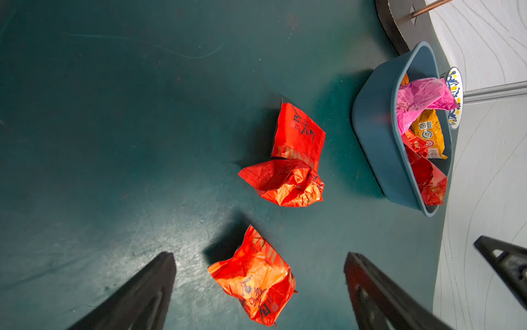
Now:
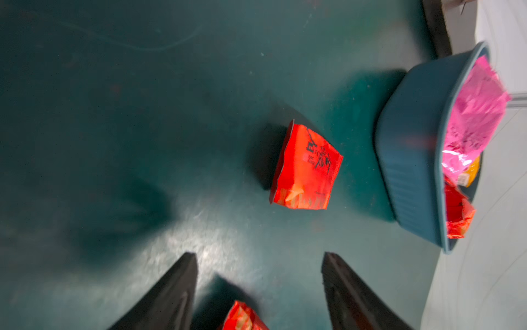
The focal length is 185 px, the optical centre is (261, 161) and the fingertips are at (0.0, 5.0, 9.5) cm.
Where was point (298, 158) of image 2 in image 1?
[287, 124]
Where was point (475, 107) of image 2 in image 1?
[423, 90]
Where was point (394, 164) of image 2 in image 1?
[368, 138]
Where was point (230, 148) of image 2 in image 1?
[241, 121]
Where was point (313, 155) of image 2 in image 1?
[298, 124]
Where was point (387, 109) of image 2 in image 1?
[358, 97]
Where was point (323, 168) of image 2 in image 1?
[308, 136]
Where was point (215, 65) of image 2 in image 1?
[231, 66]
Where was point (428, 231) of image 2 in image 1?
[408, 197]
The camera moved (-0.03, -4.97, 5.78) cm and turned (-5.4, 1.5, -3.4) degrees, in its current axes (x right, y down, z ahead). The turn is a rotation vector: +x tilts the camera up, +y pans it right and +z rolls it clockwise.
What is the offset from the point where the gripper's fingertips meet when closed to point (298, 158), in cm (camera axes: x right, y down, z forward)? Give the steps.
Match in image 1: (287, 124)
Lens distortion: small
Without the rotation = (287, 124) rotated by (5.4, -1.5, 3.4) degrees = (285, 107)
Disparity in y = 107 - 158 = -51 px
Pixels from centre = 107 - 161 = -54 px
Depth = (focal length · move down - pixels from centre · move ahead) / disparity = (185 · (-4.97) - (-54) · 5.78) / (-51) = (-919.45 - (-312.12)) / (-51) = -607.33 / (-51) = 11.9 cm
Right of the camera = (x - centre x) · depth / focal length = (298 - 261) · 11.9 / 185 = 2.4 cm
Down from the camera = (y - centre y) · depth / focal length = (158 - 161) · 11.9 / 185 = -0.2 cm
Offset = (right, down, depth) - fingertips = (2.4, -0.2, 11.9) - (0.0, 5.0, 9.5) = (2.4, -5.2, 2.4) cm
If I closed now, would that point be between the fingertips? no
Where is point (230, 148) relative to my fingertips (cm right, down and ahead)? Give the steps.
Match in image 1: (241, 121)
Lens distortion: small
Without the rotation = (241, 121) rotated by (5.4, -1.5, 3.4) degrees = (239, 101)
Disparity in y = 101 - 148 = -47 px
Pixels from centre = 101 - 161 = -60 px
Depth = (focal length · move down - pixels from centre · move ahead) / disparity = (185 · (-4.97) - (-60) · 5.78) / (-47) = (-919.45 - (-346.8)) / (-47) = -572.65 / (-47) = 12.2 cm
Right of the camera = (x - centre x) · depth / focal length = (230 - 261) · 12.2 / 185 = -2.0 cm
Down from the camera = (y - centre y) · depth / focal length = (148 - 161) · 12.2 / 185 = -0.9 cm
Offset = (right, down, depth) - fingertips = (-2.0, -0.9, 12.2) - (0.0, 5.0, 9.5) = (-2.0, -5.9, 2.7) cm
If I closed now, would that point be between the fingertips? no
